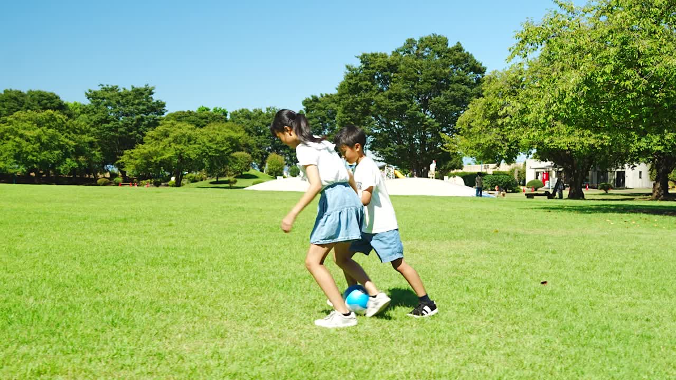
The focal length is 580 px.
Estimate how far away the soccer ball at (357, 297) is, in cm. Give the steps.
Edges: (357, 284), (357, 314)
Actual span ≈ 25.4 cm
Span in pixels = 314 - 284 = 30 px
Distance from the camera = focal length × actual span / span in pixels = 580 × 25.4 / 30 = 491.1 cm
